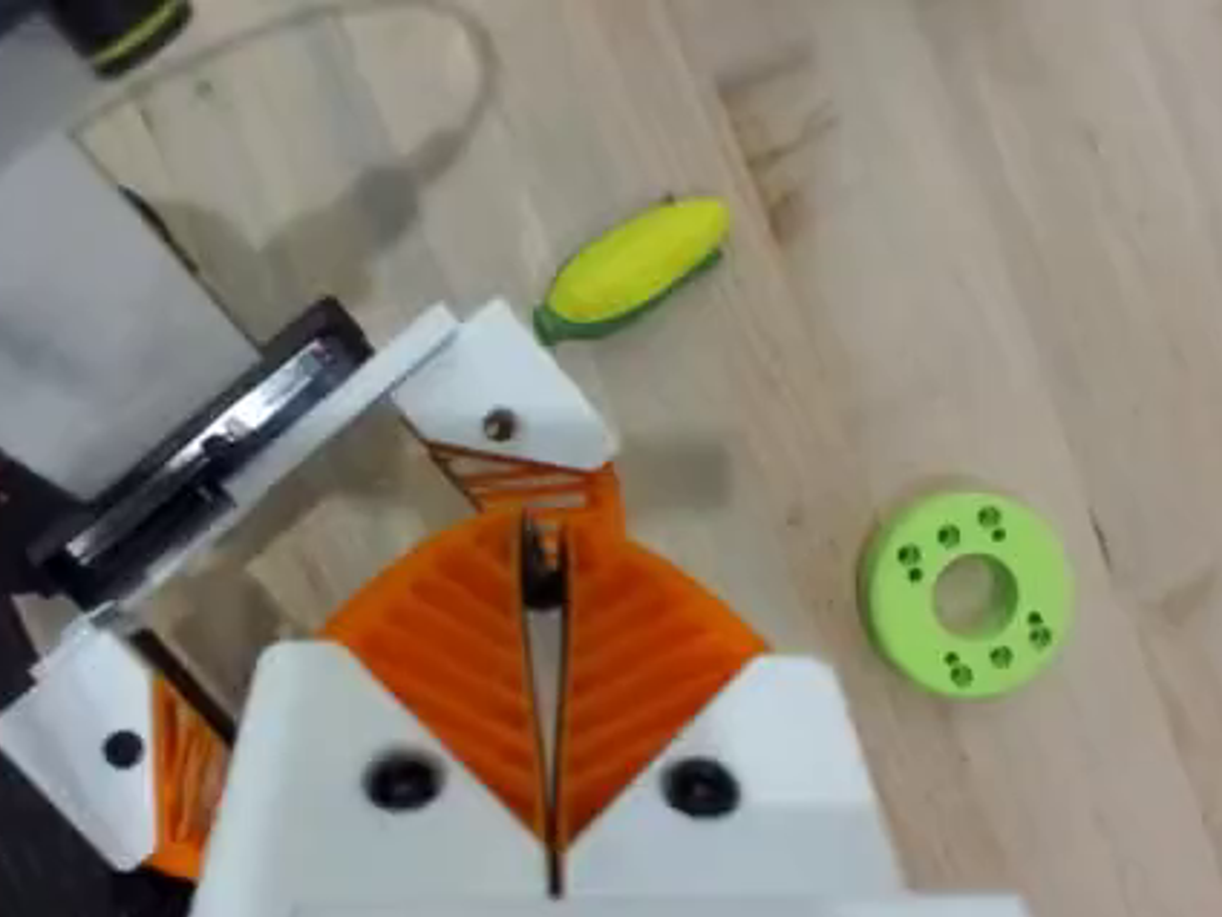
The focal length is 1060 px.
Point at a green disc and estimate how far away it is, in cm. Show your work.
Pixel: (981, 653)
Opposite edges: (860, 595), (1070, 595)
Size in pixels = 1070 − 860 = 210 px
Physical size ≈ 9.1 cm
Distance from the camera = focal length × physical size / size in pixels = 1060 × 9.1 / 210 = 45.9 cm
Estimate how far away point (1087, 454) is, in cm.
46.7
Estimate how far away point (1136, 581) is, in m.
0.473
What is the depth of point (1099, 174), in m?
0.459
